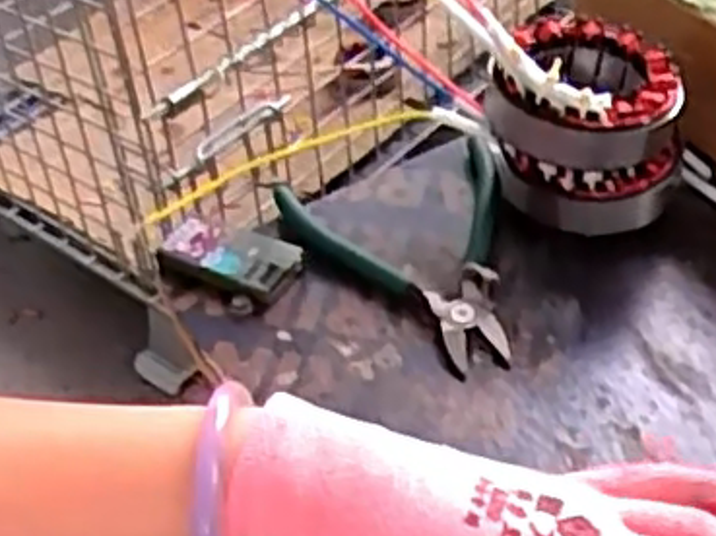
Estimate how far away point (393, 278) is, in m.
0.539
